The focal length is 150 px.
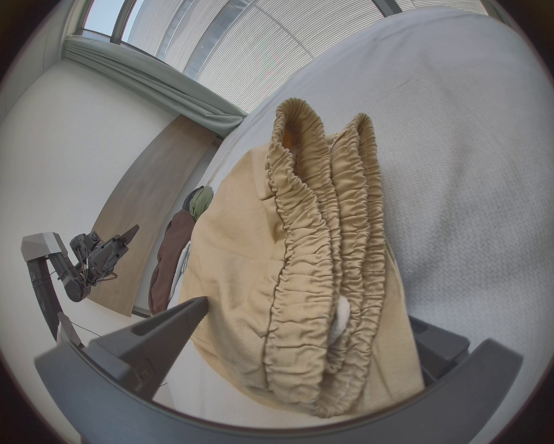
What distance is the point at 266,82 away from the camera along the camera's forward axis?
876 mm

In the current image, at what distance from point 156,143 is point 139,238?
2.257 ft

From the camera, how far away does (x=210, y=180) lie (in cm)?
57.8

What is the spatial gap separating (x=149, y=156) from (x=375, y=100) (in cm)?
125.5

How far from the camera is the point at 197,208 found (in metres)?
0.415

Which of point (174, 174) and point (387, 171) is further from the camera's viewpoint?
point (174, 174)

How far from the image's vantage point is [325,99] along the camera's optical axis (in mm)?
182

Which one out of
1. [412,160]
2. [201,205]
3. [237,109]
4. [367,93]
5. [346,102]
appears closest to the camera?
[412,160]

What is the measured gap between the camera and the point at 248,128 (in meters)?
0.562

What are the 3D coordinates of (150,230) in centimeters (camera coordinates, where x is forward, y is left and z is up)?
(75.3, 75.5, -5.0)

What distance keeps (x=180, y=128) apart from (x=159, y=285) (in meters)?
1.224

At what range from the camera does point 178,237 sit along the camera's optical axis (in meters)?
0.420

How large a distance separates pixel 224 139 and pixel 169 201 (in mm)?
722

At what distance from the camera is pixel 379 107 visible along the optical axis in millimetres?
99

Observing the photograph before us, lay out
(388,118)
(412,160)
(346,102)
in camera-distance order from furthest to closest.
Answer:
(346,102), (388,118), (412,160)

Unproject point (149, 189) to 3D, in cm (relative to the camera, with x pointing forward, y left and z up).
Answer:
(79.2, 81.6, 20.6)

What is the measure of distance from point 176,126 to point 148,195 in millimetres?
642

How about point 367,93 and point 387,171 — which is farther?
point 367,93

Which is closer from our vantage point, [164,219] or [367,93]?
[367,93]

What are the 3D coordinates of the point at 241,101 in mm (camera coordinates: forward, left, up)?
(1010, 287, 963)

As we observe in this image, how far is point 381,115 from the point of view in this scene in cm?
9.4

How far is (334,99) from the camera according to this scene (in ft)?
0.537

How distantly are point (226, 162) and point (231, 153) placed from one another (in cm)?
4.6
